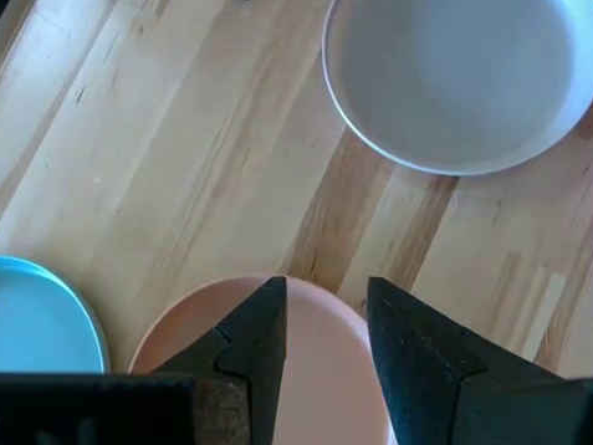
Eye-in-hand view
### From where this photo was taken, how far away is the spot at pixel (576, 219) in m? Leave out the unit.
0.269

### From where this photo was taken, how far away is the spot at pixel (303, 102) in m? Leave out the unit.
0.304

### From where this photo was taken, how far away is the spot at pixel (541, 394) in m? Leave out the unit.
0.044

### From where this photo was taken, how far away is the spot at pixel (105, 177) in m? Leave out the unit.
0.315

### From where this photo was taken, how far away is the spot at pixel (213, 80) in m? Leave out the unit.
0.316

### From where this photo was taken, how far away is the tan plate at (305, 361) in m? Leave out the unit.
0.276

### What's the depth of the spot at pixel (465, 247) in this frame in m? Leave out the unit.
0.275

